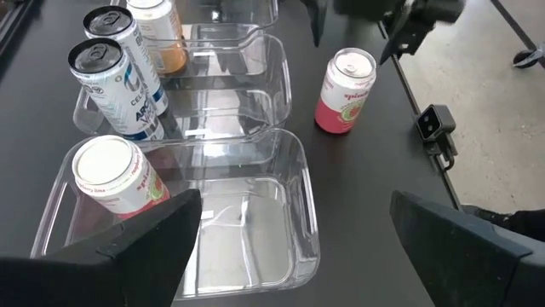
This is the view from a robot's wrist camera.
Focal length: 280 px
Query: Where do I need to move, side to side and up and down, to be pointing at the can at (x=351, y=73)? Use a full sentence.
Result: To aim the arm at the can at (x=351, y=73), jog it 0.085 meters right and 0.035 meters up.
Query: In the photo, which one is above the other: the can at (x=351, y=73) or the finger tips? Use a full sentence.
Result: In the photo, the can at (x=351, y=73) is above the finger tips.
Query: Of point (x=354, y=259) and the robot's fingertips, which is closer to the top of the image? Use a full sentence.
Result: The robot's fingertips are nearer the top of the image than point (x=354, y=259).
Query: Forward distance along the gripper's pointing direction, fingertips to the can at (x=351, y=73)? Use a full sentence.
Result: The forward distance from the fingertips along the gripper's pointing direction to the can at (x=351, y=73) is 0.263 meters.
